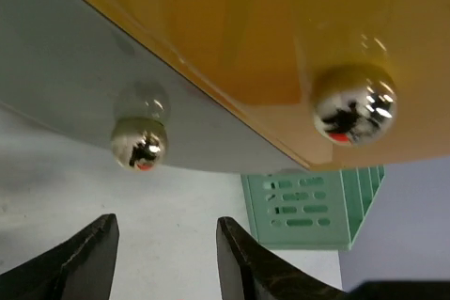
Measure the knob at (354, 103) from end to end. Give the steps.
Actual size ≈ 2.1 cm
Edges: (354, 65), (354, 145)
Size in the image = 145 - 65 = 80 px
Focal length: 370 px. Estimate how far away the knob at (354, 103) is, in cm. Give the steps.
Distance from the camera = focal length * actual size / size in the image = 370 * 2.1 / 80 = 9.7 cm
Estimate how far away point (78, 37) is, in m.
0.096
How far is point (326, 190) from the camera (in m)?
0.315
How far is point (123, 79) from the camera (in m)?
0.113
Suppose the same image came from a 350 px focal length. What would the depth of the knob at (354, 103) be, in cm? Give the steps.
Distance from the camera = focal length * actual size / size in the image = 350 * 2.1 / 80 = 9.2 cm
